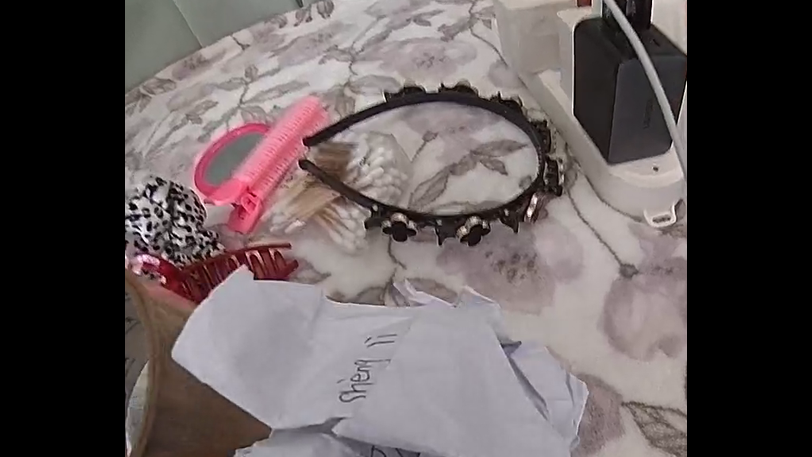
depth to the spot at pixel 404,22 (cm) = 41.4
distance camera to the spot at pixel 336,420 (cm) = 9.0
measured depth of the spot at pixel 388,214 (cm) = 24.0
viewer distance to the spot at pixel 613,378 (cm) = 19.0
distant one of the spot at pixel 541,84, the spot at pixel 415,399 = spot at pixel 541,84
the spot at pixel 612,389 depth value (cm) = 18.7
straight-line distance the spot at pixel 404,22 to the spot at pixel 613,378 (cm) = 34.5
